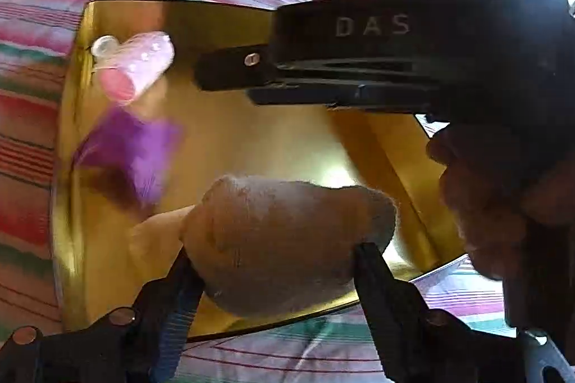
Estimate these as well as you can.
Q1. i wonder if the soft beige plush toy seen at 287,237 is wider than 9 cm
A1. nope

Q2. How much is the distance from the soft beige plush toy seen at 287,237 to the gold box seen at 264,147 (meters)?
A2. They're about 0.176 m apart.

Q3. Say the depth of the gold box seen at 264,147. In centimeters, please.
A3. I'd estimate 27.8 cm.

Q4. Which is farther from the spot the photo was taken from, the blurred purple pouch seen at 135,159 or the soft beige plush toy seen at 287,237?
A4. The blurred purple pouch is deeper.

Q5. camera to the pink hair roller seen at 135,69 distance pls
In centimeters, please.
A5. Depth: 23.7 cm.

